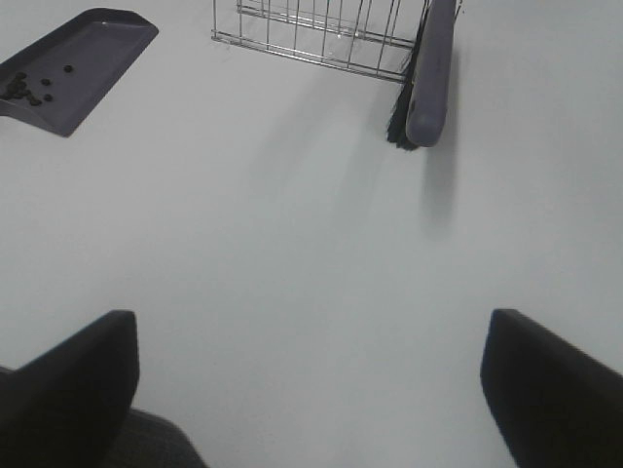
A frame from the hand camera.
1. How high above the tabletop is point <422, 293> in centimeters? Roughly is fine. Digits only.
0
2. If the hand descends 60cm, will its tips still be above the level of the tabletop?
no
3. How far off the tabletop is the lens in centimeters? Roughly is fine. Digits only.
36
